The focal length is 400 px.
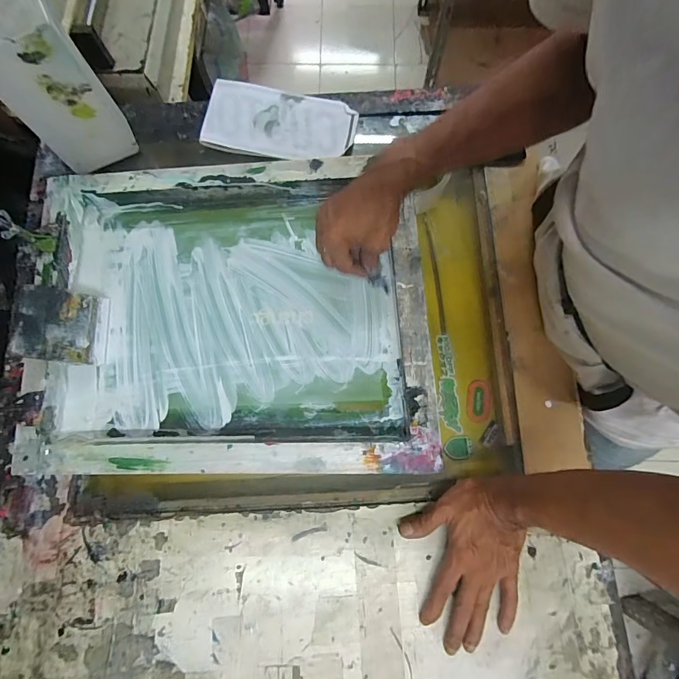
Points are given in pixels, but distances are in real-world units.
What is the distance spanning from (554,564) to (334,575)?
0.247 m

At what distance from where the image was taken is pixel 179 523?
46.1 centimetres

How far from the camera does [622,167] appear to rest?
0.688ft

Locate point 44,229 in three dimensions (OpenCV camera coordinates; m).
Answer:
(-0.362, -0.136, 0.479)

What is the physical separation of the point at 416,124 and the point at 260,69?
124.1cm

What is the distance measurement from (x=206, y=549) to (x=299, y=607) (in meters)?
0.122

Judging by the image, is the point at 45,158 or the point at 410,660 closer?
the point at 410,660

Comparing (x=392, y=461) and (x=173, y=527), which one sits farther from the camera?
(x=173, y=527)

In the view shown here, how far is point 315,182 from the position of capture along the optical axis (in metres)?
0.476

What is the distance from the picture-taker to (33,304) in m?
0.437

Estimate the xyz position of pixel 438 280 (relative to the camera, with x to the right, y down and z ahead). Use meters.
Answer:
(0.140, -0.085, 0.561)

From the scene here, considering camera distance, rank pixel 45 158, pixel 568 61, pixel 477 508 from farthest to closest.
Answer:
1. pixel 45 158
2. pixel 477 508
3. pixel 568 61

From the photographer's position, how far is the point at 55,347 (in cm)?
44.3

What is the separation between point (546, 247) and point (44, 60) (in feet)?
1.883

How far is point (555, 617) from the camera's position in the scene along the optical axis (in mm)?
444

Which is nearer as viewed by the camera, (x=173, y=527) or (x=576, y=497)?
(x=576, y=497)

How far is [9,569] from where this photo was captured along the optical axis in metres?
0.448

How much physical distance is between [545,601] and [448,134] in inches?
19.86

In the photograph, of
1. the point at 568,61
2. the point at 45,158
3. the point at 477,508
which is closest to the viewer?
the point at 568,61

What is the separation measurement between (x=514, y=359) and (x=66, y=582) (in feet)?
1.905

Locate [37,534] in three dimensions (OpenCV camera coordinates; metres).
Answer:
(-0.345, 0.221, 0.455)

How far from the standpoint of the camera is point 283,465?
1.347 feet

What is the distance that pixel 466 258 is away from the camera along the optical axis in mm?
567
